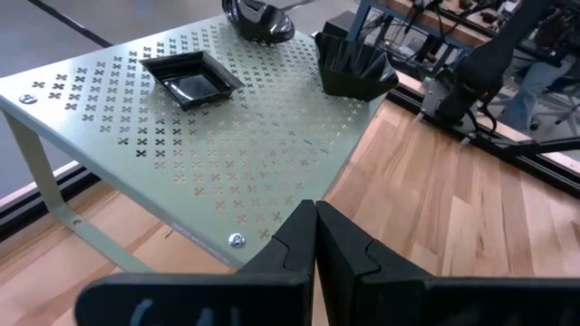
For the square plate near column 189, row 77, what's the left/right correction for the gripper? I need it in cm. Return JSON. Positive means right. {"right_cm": -9.9}
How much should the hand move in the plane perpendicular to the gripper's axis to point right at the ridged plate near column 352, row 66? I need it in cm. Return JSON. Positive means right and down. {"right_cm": 5.4, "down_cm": -4.8}
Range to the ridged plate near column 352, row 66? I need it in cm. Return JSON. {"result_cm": 31.3}
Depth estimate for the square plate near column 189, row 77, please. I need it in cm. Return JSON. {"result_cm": 25.1}
